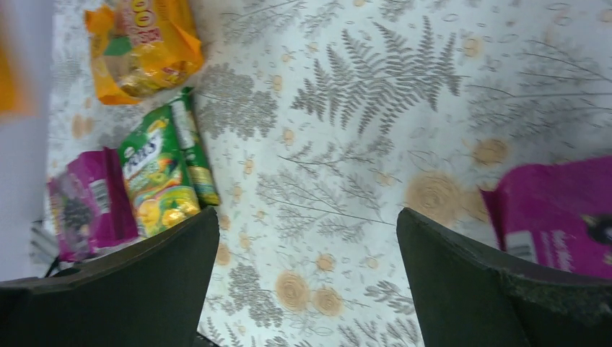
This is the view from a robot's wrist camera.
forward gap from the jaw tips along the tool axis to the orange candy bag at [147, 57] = 24.7 centimetres
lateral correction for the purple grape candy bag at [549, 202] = right
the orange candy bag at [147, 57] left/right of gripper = left
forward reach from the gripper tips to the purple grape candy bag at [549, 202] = 1.1 centimetres
